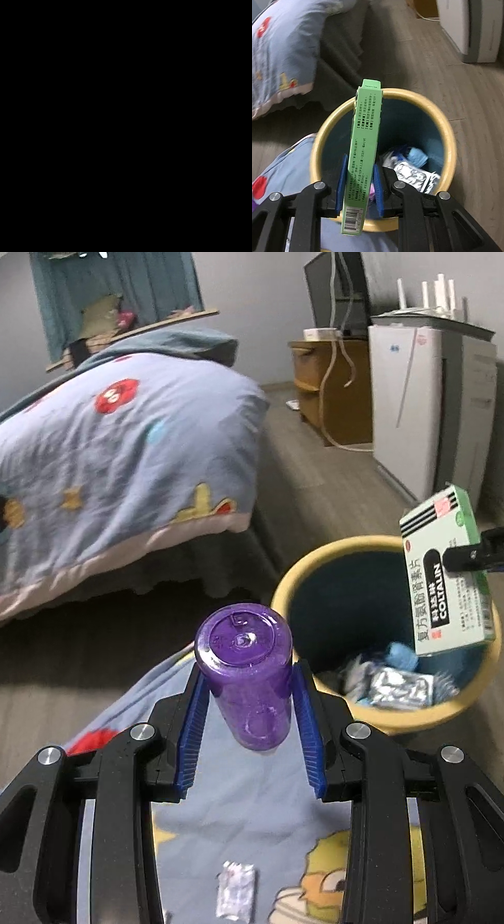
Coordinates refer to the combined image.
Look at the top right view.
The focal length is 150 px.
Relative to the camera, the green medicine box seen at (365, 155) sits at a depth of 10.1 centimetres.
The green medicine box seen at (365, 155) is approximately 1.9 centimetres in width.
